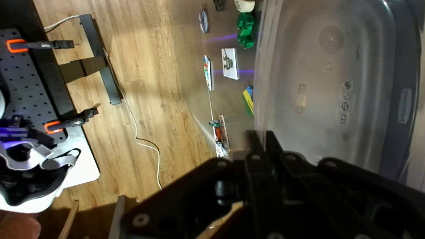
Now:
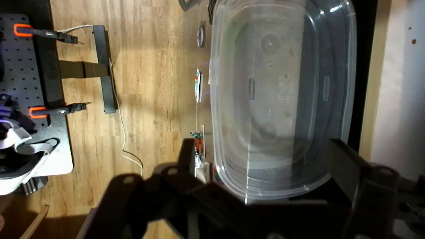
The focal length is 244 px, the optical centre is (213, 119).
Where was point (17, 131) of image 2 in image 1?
[39, 150]
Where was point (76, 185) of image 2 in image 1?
[100, 177]
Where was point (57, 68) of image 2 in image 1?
[60, 77]
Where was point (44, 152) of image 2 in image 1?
[69, 165]
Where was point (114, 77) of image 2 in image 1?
[112, 66]
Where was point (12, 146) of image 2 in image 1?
[38, 165]
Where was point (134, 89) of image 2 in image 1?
[135, 75]
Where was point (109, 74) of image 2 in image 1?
[107, 65]
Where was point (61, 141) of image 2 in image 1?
[82, 150]
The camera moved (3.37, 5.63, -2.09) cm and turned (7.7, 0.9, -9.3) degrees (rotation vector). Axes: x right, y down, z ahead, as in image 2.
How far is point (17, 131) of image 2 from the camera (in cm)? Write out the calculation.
Match in image 1: (39, 150)
Lens distortion: small
Without the rotation = (39, 150) rotated by (-7.7, -0.9, 9.3) degrees = (24, 154)
Parallax in y = 154 - 131 = 23 px
Pixels from centre = 154 - 119 = 35 px
Depth = (focal length * move down - pixels from centre * move ahead) / parallax = (244 * 5.63 - 35 * (-2.09)) / 23 = (1373.72 - (-73.15)) / 23 = 1446.87 / 23 = 62.9 cm
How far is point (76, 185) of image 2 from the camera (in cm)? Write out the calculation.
Match in image 1: (100, 177)
Lens distortion: small
Without the rotation = (100, 177) rotated by (-7.7, -0.9, 9.3) degrees = (80, 193)
Parallax in y = 193 - 185 = 8 px, too small to triangulate
Estimated depth ≈ 183.0 cm
